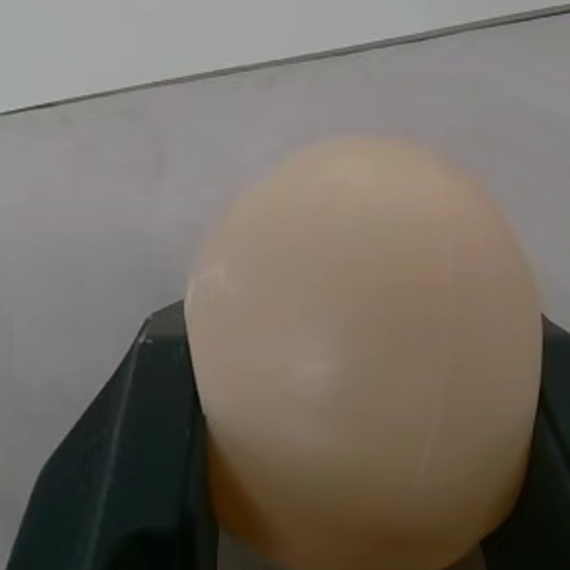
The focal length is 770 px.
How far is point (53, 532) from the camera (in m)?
0.061
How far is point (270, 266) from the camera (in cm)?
6.9
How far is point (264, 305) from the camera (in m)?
0.068
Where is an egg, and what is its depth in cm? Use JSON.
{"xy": [363, 313], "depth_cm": 6.5}
